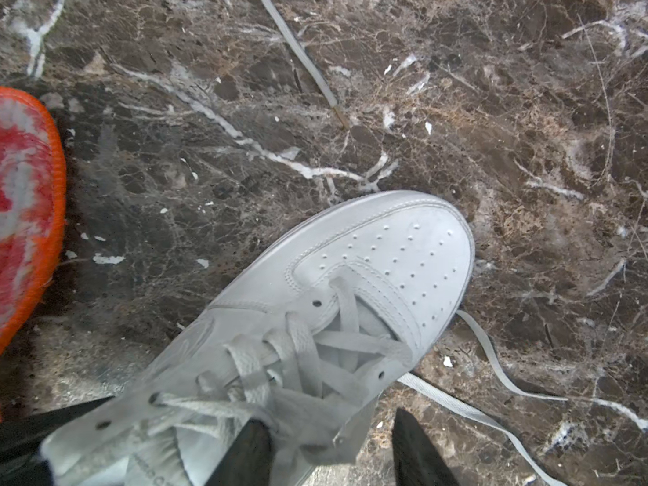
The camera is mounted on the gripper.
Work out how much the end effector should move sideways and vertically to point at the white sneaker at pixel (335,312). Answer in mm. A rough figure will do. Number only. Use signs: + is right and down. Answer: (3, -12)
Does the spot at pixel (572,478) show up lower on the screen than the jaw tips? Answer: yes
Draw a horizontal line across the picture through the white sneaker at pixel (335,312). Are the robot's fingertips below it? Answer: yes
